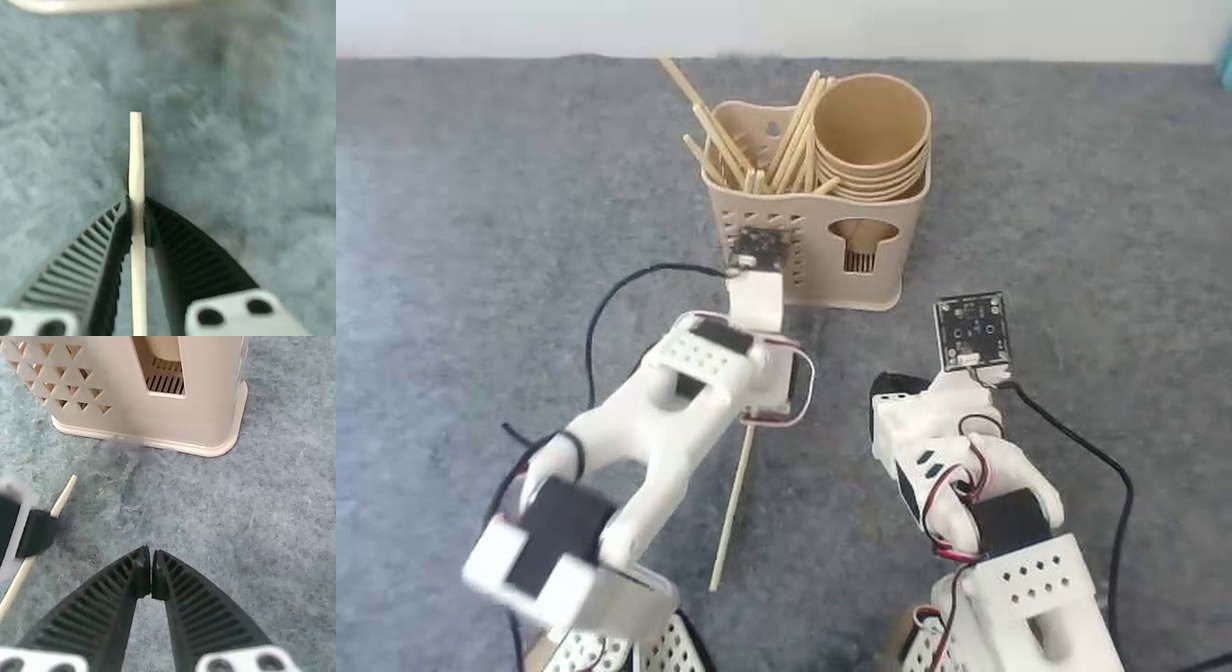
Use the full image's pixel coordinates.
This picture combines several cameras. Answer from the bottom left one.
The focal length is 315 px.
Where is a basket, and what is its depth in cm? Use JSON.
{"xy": [152, 406], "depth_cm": 17.9}
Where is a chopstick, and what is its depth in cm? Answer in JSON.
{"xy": [12, 588], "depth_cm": 19.7}
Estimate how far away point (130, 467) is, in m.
0.215
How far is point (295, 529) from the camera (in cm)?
18.6
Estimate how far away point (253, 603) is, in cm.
17.5
